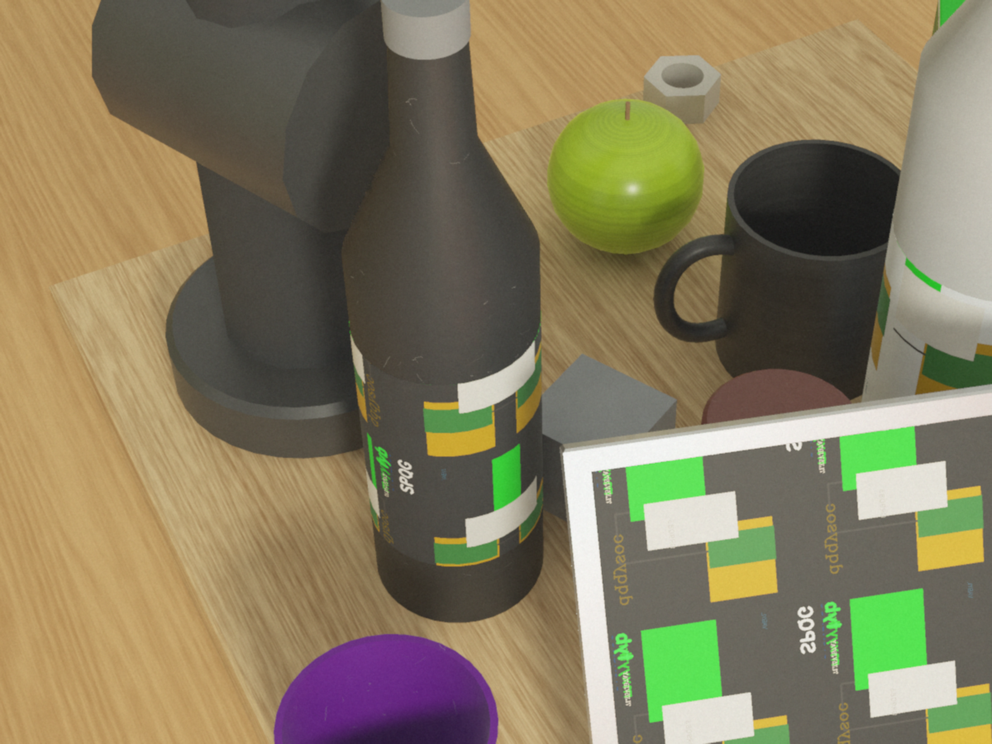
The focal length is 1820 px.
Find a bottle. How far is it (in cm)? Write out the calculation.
Location: (445, 339)
Edges: (348, 312), (540, 309)
Span in the image = √((540 - 348)² + (312 - 309)²) = 192 px
True span ≈ 7.4 cm
Distance = focal length × true span / span in the image = 1820 × 7.4 / 192 = 70.1 cm
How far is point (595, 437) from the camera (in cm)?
80.4
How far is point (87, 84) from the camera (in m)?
2.213
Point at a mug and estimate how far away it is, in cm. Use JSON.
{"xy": [788, 287], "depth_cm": 83.5}
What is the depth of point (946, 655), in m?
0.666
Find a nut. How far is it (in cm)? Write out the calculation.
Location: (683, 87)
Edges: (651, 66), (717, 104)
Span in the image = √((717 - 651)² + (104 - 66)²) = 76 px
True span ≈ 4.3 cm
Distance = focal length × true span / span in the image = 1820 × 4.3 / 76 = 103.0 cm
